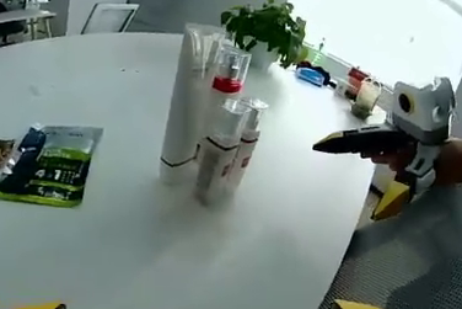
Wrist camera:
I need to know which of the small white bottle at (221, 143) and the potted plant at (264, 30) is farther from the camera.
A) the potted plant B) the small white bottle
A) the potted plant
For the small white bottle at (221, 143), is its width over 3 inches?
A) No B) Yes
A) No
